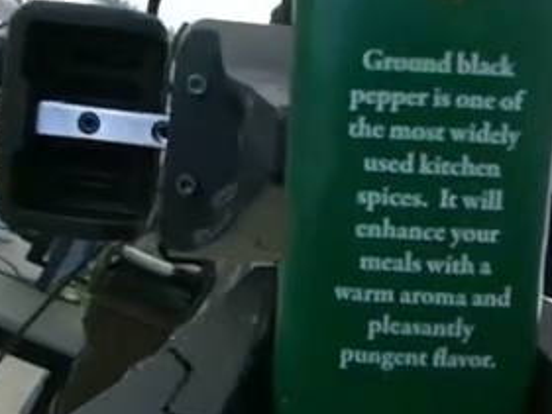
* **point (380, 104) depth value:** 69mm.
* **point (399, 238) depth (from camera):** 72mm.
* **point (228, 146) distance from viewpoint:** 153mm.
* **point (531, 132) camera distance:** 69mm.
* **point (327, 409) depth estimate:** 75mm.
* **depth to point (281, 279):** 76mm.
